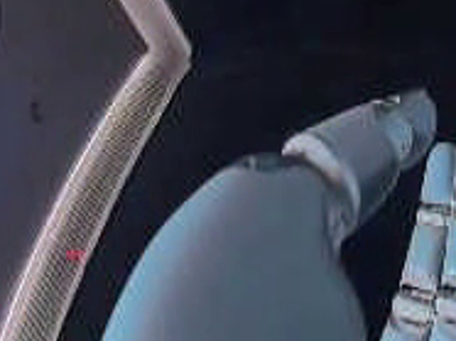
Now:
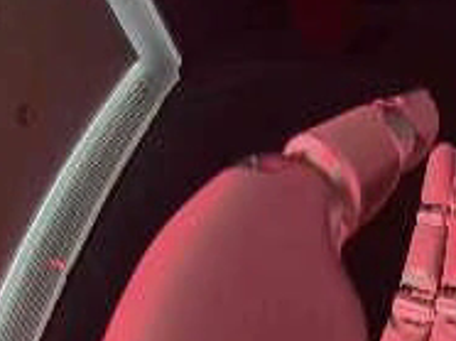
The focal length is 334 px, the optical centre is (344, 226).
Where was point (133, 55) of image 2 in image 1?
[143, 47]
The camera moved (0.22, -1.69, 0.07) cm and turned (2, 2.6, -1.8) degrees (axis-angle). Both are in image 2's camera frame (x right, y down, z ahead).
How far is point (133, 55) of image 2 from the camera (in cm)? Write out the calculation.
In image 1: (143, 47)
Lens distortion: too large to triangulate
Depth: about 140.9 cm
